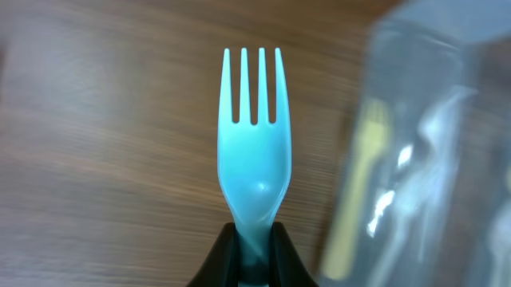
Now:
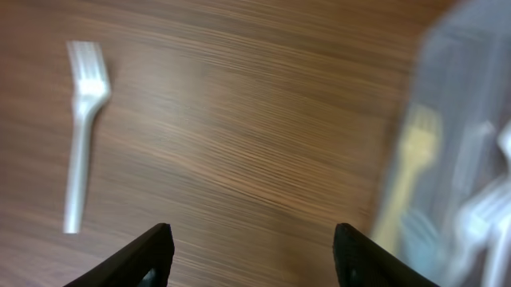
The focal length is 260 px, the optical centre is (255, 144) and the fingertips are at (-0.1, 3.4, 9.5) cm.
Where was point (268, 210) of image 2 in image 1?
[227, 216]
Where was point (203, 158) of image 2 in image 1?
[150, 167]
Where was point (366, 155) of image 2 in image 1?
[323, 148]
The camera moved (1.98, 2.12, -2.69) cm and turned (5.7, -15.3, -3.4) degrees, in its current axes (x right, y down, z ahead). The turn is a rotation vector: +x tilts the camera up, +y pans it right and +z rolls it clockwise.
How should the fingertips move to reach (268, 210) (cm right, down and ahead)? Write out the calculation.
In image 1: (227, 216)
Lens distortion: small
With the camera's turn undone = (227, 216) rotated by (-5.7, 15.3, 3.4) degrees = (292, 246)
Shift in y = 246 - 210 = 36 px
Pixels from centre = 246 - 144 = 102 px
Depth = (focal length * move down - pixels from centre * move ahead) / shift = (260 * 2.12 - 102 * (-2.69)) / 36 = (551.2 - (-274.38)) / 36 = 825.58 / 36 = 22.9 cm
Right of the camera = (x - centre x) * depth / focal length = (268 - 255) * 22.9 / 260 = 1.1 cm
Down from the camera = (y - centre y) * depth / focal length = (210 - 144) * 22.9 / 260 = 5.8 cm
From the fingertips = (right, down, depth) - fingertips = (1.1, 5.8, 22.9) - (-0.1, 3.4, 9.5) = (1.2, 2.4, 13.4) cm
Between the fingers? no
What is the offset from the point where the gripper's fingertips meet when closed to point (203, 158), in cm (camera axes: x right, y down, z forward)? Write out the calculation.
In image 1: (150, 167)
Lens distortion: small
With the camera's turn undone = (150, 167) rotated by (-5.7, 15.3, 3.4) degrees = (222, 187)
Shift in y = 187 - 158 = 29 px
Pixels from centre = 187 - 144 = 43 px
Depth = (focal length * move down - pixels from centre * move ahead) / shift = (260 * 2.12 - 43 * (-2.69)) / 29 = (551.2 - (-115.67)) / 29 = 666.87 / 29 = 23.0 cm
Right of the camera = (x - centre x) * depth / focal length = (203 - 255) * 23.0 / 260 = -4.6 cm
Down from the camera = (y - centre y) * depth / focal length = (158 - 144) * 23.0 / 260 = 1.2 cm
From the fingertips = (right, down, depth) - fingertips = (-4.6, 1.2, 23.0) - (-0.1, 3.4, 9.5) = (-4.5, -2.2, 13.5) cm
Between the fingers? no
